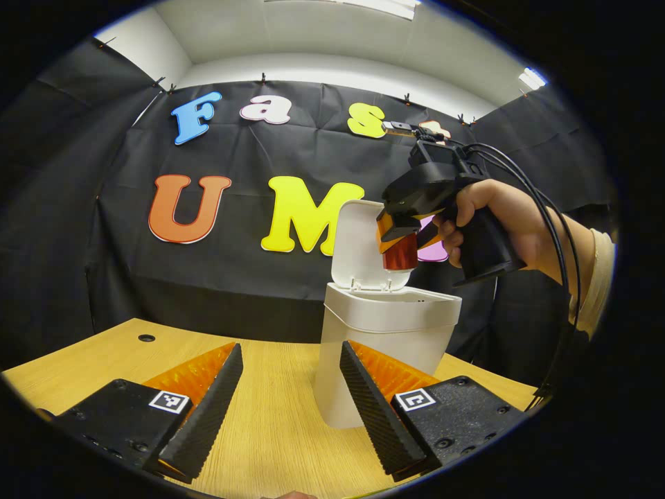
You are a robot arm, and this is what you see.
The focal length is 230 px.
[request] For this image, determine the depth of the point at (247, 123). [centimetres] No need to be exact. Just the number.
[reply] 69
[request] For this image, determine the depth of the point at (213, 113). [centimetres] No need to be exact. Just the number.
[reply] 65
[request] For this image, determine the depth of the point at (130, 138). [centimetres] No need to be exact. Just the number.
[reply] 47
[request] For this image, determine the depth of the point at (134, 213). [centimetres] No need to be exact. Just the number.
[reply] 49
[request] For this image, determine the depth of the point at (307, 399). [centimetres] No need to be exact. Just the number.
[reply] 32
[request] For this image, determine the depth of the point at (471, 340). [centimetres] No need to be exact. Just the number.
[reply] 79
